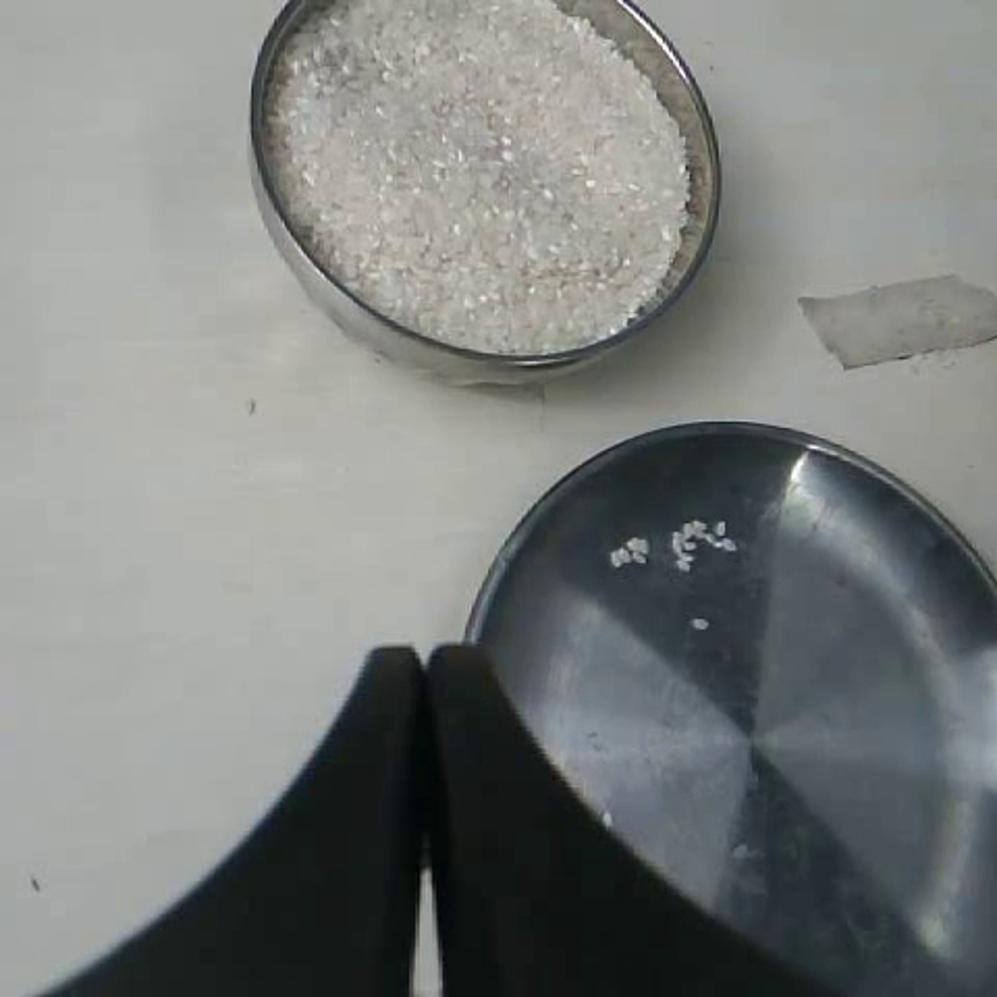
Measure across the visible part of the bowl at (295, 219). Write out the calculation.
Real size ≈ 13.5 cm
Edge pixels: (258, 192), (717, 192)
Apparent size = 717 - 258 = 459 px
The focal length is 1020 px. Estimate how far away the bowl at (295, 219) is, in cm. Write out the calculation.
Depth = focal length × real size / apparent size = 1020 × 13.5 / 459 = 30.0 cm
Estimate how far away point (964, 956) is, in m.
0.31
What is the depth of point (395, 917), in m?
0.07
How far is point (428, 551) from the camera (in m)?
0.32
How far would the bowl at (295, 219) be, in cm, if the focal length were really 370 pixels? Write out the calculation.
Depth = focal length × real size / apparent size = 370 × 13.5 / 459 = 10.9 cm
